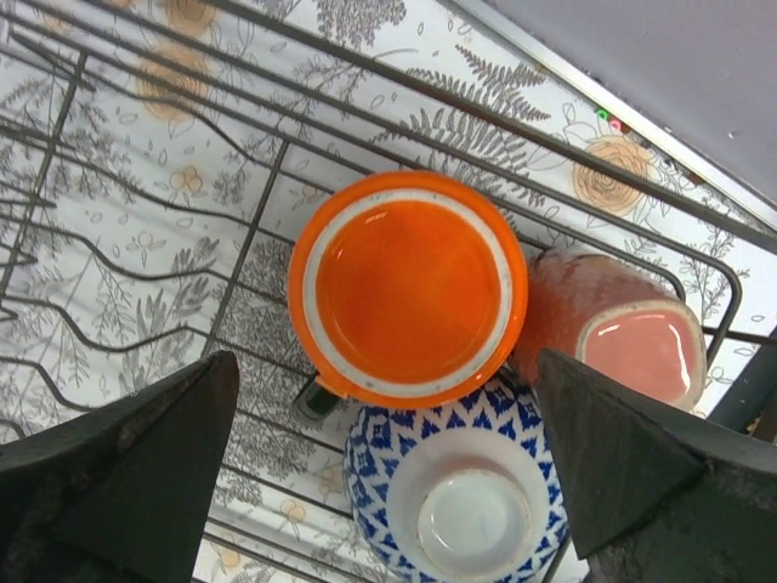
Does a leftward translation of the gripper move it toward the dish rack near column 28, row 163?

yes

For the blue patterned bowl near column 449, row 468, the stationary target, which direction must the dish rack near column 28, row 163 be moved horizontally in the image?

right

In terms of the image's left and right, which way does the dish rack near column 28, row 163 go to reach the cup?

right

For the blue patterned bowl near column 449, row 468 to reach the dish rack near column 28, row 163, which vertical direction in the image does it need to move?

up

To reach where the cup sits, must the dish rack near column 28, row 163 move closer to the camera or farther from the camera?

closer

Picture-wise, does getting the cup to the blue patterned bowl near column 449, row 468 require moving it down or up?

down

